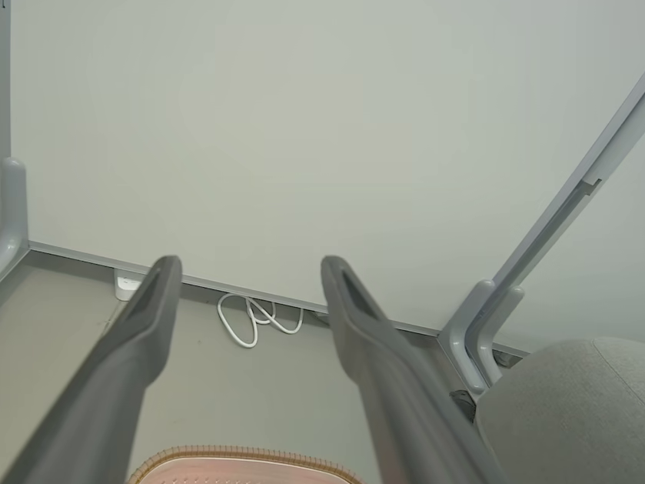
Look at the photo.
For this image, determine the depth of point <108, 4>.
469 millimetres
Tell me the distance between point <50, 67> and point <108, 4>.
130 millimetres
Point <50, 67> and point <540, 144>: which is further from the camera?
Point <540, 144>
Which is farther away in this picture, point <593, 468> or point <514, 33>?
Point <514, 33>
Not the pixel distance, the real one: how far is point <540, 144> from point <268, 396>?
644 millimetres
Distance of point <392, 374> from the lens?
70 millimetres
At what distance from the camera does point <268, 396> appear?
671 millimetres
